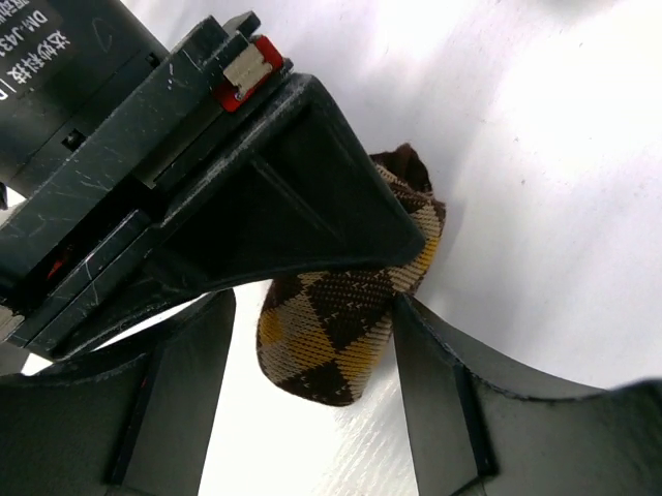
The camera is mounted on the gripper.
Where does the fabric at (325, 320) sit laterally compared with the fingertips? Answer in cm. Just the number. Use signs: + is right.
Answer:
0.5
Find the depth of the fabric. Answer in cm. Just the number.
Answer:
13.7
